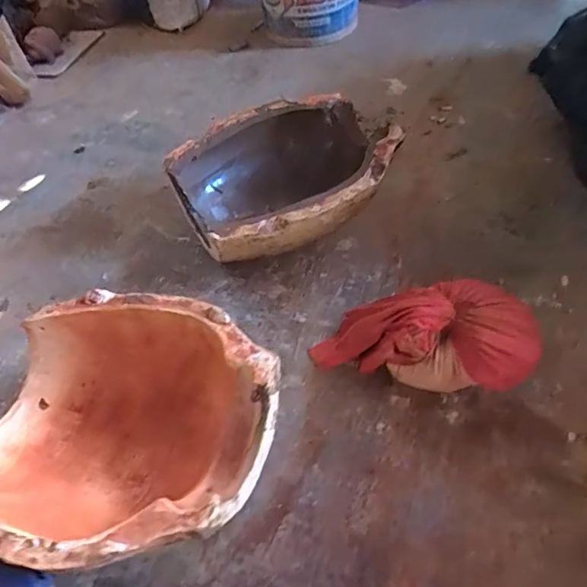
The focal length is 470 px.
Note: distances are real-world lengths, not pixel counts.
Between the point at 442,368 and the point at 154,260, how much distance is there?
509 mm

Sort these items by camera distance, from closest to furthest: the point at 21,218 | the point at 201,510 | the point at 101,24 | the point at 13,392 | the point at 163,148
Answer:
the point at 201,510, the point at 13,392, the point at 21,218, the point at 163,148, the point at 101,24

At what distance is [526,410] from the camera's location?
577mm

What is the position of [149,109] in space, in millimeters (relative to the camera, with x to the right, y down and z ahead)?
(-344, -438, 1119)

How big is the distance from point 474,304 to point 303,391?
243mm

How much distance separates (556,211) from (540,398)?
13.33 inches

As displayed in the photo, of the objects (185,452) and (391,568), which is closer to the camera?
(391,568)

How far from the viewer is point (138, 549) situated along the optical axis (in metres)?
0.382

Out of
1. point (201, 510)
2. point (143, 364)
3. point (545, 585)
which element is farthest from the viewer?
point (143, 364)

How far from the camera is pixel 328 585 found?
19.07 inches

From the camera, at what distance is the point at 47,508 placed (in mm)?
497

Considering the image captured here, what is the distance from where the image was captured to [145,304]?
1.893ft

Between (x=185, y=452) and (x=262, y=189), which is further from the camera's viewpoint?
(x=262, y=189)

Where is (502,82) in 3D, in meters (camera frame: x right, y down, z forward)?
(0.430, -0.435, 0.966)

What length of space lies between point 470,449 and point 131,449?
407 millimetres

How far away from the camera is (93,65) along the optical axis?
135.9cm

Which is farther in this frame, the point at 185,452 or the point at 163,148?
the point at 163,148

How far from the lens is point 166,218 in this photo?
87.1 centimetres

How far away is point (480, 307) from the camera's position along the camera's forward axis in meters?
0.573

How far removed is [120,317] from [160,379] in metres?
0.092

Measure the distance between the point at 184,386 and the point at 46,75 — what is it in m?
1.139

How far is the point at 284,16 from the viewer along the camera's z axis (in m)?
1.220

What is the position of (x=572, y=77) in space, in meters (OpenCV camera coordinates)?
(0.355, -0.274, 0.597)
